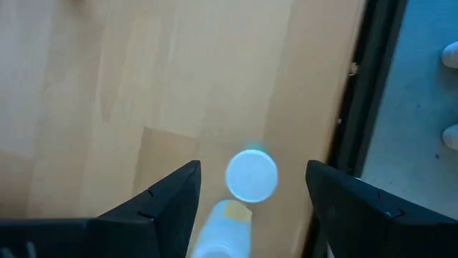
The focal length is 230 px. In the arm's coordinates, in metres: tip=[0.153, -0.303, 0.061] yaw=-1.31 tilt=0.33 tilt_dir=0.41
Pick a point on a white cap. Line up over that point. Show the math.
White cap: pixel (252, 173)
Spot straight below the gripper: (252, 169)
Gap right in the image ≈ 0.000 m
Gap up in the image ≈ -0.002 m
Image right, in the arm's axes = (cos(yaw), sin(yaw)) = (cos(-1.31), sin(-1.31)) = (0.258, -0.966)
Image up, in the arm's axes = (-sin(yaw), cos(yaw)) = (0.966, 0.258)
Move = gap right × image right + gap up × image up = 0.000 × (0.258, -0.966) + (-0.002) × (0.966, 0.258) = (-0.002, -0.001) m
Target = tip + move = (0.153, -0.303) + (-0.002, -0.001) = (0.151, -0.304) m
Distance to move = √((-0.002)² + (-0.001)²) = 0.002 m
Lined up before moving (within 0.02 m)? 0.002 < 0.02, so yes
